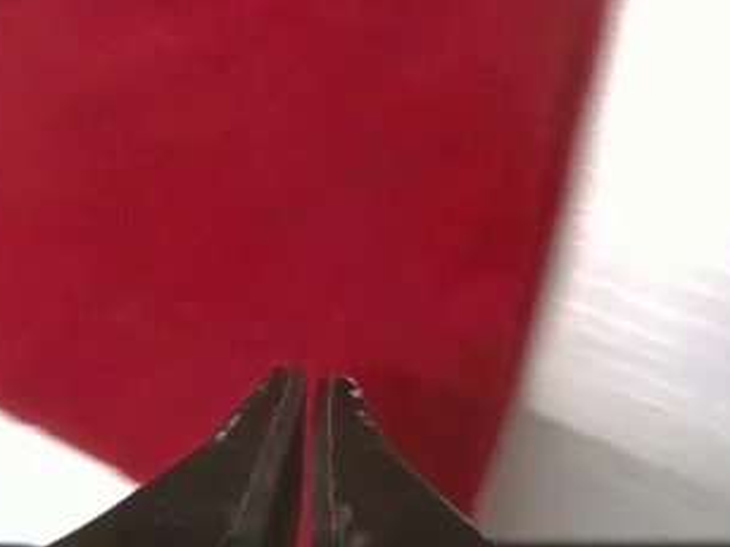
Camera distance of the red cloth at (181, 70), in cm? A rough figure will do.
20 cm
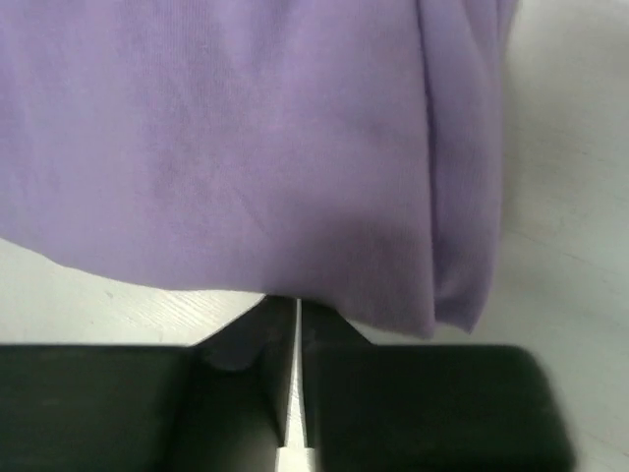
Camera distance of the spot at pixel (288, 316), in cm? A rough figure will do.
10 cm
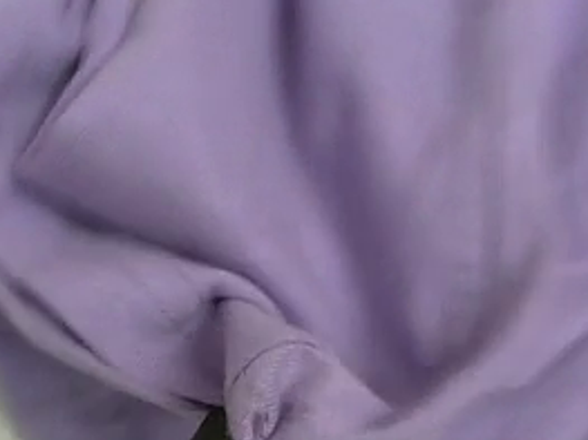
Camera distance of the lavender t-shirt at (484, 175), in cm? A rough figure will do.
22 cm
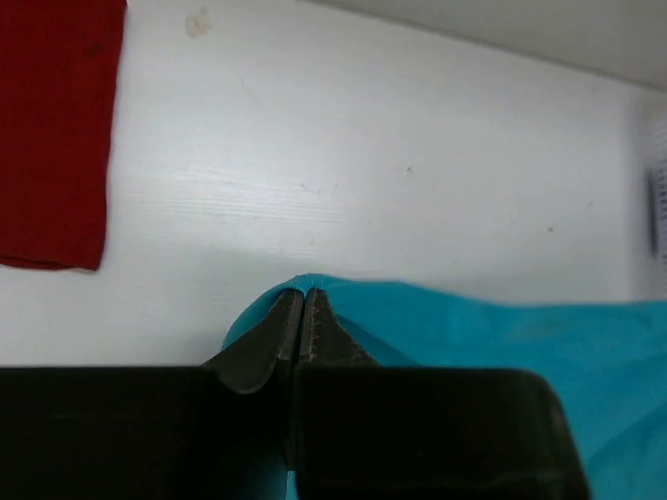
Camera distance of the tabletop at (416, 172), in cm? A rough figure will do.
47 cm
